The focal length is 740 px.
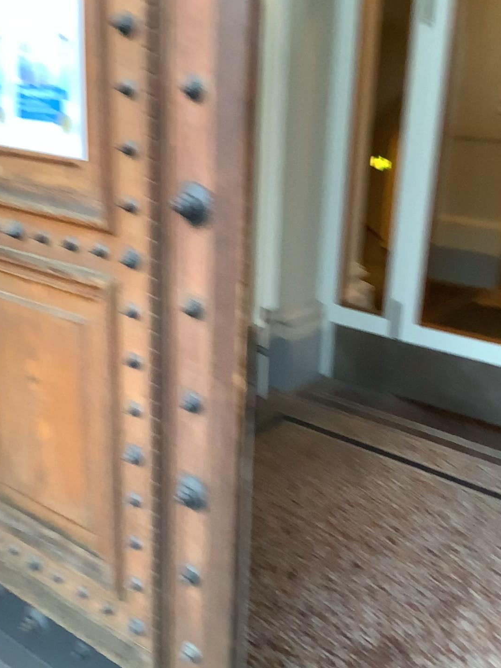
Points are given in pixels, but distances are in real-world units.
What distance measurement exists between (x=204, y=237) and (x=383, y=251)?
8.78ft

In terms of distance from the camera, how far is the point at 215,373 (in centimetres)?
133

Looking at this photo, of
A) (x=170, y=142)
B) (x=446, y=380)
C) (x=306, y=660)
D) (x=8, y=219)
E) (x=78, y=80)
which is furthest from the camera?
(x=446, y=380)

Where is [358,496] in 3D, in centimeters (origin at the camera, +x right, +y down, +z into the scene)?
(43, 64, 293)

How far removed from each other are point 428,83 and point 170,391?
99.5 inches

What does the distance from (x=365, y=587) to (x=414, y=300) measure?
5.57 feet

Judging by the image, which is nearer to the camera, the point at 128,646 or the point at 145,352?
the point at 145,352

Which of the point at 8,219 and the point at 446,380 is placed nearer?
the point at 8,219

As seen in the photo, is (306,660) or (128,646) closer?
(128,646)

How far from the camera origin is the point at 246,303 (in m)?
1.24

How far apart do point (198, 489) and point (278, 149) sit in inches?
94.5

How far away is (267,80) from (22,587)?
2.40 metres

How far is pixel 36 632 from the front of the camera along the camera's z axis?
2.00 m

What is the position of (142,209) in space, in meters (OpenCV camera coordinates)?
(-0.20, -0.23, 1.35)

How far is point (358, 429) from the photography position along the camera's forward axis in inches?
137

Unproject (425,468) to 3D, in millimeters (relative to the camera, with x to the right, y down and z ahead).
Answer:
(740, 568, 3140)

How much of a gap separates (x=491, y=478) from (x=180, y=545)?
191 cm

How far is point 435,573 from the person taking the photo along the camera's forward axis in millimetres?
2484

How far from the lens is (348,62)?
142 inches

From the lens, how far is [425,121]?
3432mm

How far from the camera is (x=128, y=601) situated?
5.56ft

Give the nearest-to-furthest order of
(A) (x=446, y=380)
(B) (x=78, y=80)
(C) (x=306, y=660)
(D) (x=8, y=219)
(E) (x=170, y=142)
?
(E) (x=170, y=142)
(B) (x=78, y=80)
(D) (x=8, y=219)
(C) (x=306, y=660)
(A) (x=446, y=380)

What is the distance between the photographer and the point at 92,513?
1738 millimetres
